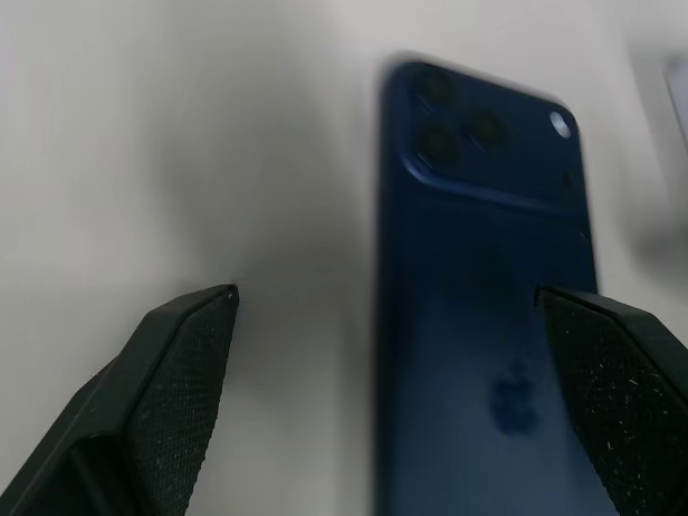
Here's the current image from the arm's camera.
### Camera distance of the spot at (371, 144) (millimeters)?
It's 129 mm away.

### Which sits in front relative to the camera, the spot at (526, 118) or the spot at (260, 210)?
The spot at (260, 210) is in front.

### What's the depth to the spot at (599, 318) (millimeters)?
That's 77 mm.

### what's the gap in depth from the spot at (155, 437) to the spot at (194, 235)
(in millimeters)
Roughly 41 mm.

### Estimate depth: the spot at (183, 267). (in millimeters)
Roughly 100 mm from the viewpoint.

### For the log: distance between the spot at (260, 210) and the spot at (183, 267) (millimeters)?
About 23 mm.

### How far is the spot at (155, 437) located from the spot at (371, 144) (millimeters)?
Roughly 95 mm.

